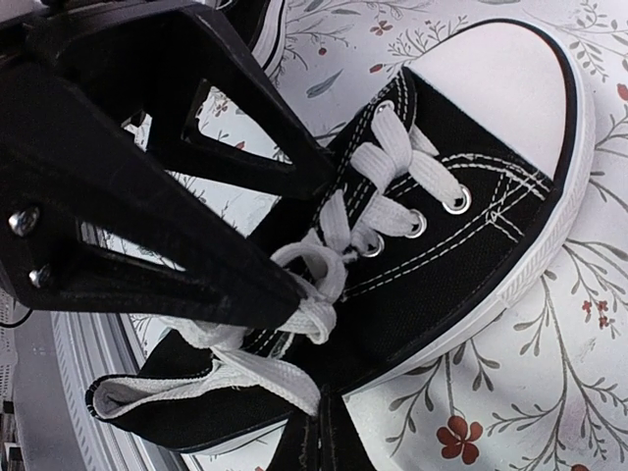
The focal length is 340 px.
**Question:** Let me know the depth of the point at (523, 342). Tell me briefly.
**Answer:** Roughly 96 mm.

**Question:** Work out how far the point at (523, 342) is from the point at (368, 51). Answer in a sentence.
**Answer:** My estimate is 170 mm.

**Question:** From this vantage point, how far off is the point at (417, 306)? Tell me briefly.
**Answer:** 97 mm from the camera.

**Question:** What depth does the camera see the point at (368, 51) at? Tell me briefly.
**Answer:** Around 176 mm.

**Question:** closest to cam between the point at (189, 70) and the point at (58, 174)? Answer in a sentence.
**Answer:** The point at (58, 174) is closest.

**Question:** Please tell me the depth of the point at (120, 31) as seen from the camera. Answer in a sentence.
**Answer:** Its depth is about 66 mm.

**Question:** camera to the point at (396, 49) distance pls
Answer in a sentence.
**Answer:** That's 165 mm.

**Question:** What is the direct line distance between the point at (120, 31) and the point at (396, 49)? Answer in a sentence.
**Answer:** My estimate is 147 mm.

